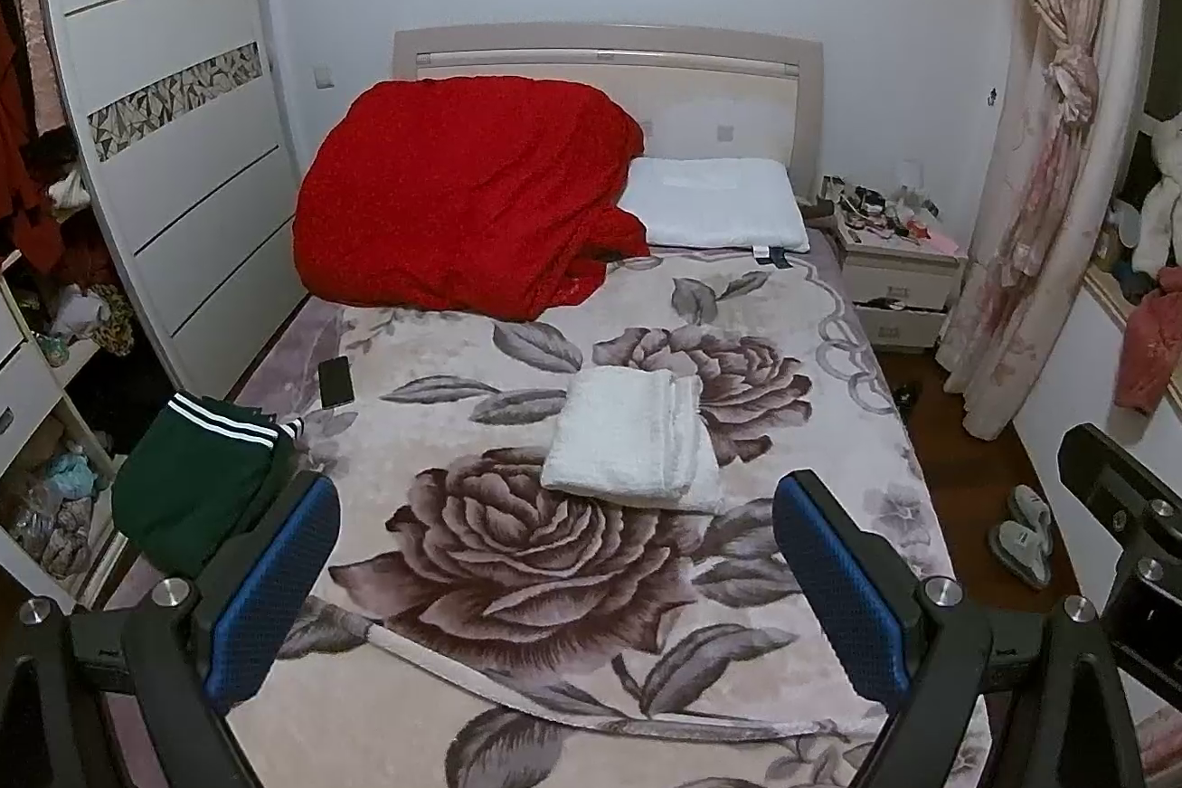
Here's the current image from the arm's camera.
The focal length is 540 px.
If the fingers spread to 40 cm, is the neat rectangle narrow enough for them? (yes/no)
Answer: yes
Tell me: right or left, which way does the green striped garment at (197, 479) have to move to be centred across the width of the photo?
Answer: right
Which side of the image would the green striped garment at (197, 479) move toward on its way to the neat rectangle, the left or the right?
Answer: right
